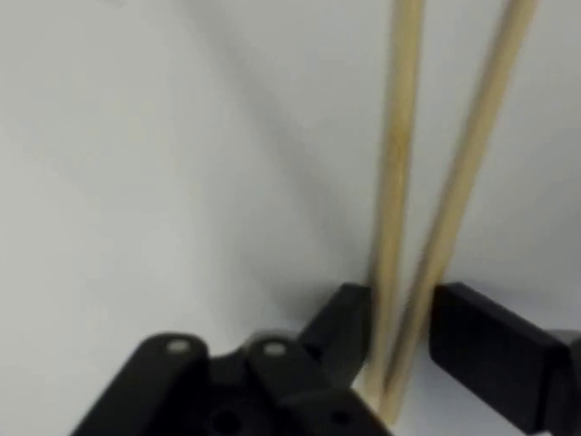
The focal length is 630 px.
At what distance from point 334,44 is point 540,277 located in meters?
0.080

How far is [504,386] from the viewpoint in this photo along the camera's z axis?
0.444 ft

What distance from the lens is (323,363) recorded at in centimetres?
12.4

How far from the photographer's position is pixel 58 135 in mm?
158

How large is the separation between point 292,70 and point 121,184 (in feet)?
0.170

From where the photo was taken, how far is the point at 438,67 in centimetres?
15.9

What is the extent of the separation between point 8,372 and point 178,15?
103mm

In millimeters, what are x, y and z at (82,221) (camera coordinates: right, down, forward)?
(-54, 1, 161)

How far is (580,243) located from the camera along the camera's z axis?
0.539 feet

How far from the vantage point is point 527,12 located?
0.158 meters

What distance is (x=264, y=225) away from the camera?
0.162 meters

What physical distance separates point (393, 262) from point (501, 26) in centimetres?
6.4

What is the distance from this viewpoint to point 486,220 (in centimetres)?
16.3

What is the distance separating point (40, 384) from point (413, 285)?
103mm

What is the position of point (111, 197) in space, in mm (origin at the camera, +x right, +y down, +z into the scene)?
(-46, -5, 160)

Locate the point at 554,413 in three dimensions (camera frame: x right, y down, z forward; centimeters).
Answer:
(5.1, 3.8, 12.1)

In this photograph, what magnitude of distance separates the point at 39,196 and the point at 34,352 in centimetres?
4.2

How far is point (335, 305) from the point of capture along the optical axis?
0.481 feet
